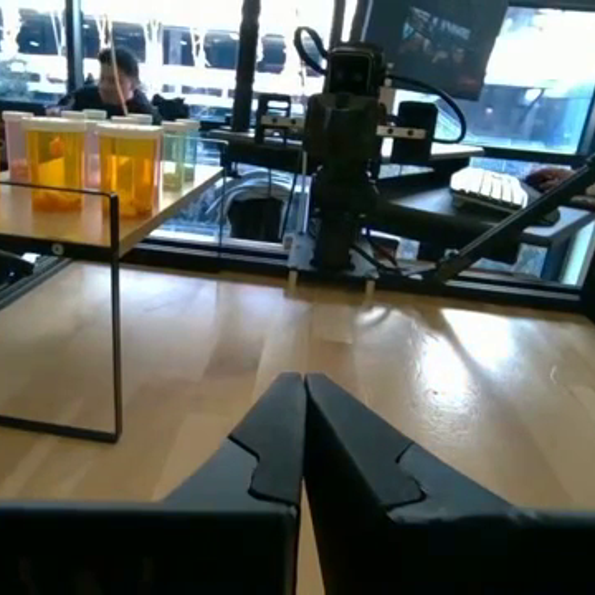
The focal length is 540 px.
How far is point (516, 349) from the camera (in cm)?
59.7
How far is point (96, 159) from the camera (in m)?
0.410
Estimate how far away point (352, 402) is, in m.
0.087
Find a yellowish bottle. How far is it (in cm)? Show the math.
Location: (53, 133)
Edge pixels: (28, 164), (83, 164)
Size in the image = 83 - 28 = 55 px
Physical size: about 3.8 cm
Distance from the camera = focal length * physical size / size in the image = 540 * 3.8 / 55 = 37.3 cm
